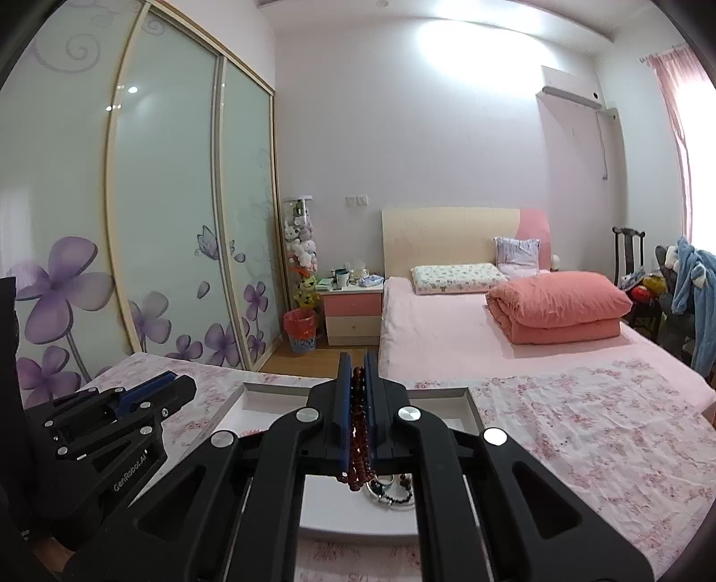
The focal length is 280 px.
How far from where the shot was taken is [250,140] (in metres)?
1.703

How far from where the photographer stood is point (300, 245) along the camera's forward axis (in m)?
2.095

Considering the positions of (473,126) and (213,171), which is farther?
(473,126)

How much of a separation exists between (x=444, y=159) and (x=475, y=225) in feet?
1.961

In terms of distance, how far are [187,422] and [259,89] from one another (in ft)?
7.758

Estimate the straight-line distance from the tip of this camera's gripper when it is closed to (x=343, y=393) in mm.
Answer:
43

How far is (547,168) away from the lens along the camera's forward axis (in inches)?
72.72

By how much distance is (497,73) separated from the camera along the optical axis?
5.473 feet

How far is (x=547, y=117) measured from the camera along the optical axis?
170.9cm

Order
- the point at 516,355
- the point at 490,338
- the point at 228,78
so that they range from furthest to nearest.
the point at 228,78
the point at 490,338
the point at 516,355

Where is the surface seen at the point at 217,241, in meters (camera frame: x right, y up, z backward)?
(-0.811, 0.282, -1.441)

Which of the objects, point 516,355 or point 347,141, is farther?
point 347,141

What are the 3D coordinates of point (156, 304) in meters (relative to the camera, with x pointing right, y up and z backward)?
(-0.871, -0.061, -0.968)

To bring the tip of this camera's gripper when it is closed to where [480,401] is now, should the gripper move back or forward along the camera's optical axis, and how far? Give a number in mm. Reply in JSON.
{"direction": "forward", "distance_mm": 213}

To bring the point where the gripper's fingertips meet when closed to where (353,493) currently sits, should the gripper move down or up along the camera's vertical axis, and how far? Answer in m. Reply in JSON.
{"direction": "down", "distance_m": 0.165}

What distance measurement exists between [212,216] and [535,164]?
2.524 m

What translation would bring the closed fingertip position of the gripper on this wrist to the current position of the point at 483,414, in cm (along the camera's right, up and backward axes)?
(16.6, -12.9, -18.5)

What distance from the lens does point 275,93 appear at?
196.9cm

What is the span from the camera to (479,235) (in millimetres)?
2023

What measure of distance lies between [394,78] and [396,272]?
170.4 centimetres

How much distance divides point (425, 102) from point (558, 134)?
1.298 meters

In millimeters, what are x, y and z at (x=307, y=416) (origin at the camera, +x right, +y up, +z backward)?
(-15, -37, -75)

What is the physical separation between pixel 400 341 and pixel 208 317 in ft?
3.340

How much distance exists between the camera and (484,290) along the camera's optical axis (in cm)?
168.6

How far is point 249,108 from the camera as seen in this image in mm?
1614

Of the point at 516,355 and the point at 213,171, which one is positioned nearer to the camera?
the point at 516,355

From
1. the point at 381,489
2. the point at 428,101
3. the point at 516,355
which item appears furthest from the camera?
the point at 428,101
